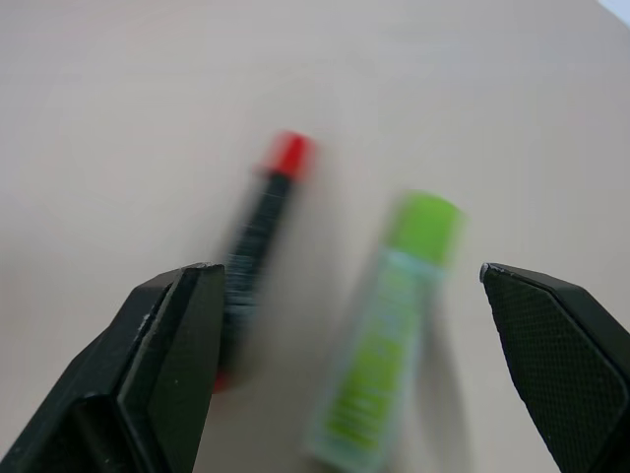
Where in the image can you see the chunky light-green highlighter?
(389, 330)

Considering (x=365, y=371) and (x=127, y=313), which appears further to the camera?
(x=365, y=371)

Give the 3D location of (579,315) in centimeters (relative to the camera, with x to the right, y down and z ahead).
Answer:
(4.8, 1.4, 6.8)

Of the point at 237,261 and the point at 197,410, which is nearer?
the point at 197,410

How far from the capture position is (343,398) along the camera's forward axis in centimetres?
11.2

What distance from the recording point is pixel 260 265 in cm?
13.6

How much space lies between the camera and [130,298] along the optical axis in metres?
0.071

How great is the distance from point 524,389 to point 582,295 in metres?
0.025

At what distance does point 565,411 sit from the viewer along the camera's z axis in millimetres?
69

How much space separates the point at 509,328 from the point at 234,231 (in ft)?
0.318

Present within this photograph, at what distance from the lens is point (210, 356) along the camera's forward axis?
0.084 metres

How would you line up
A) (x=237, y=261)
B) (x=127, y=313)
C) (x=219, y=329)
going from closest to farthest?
1. (x=127, y=313)
2. (x=219, y=329)
3. (x=237, y=261)

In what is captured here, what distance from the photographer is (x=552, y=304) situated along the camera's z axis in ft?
0.236

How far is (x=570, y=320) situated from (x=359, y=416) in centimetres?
6.4

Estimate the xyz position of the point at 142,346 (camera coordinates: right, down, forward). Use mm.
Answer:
(-26, 17, 61)

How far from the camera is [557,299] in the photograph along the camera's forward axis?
0.072m

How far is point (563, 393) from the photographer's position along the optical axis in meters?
0.070
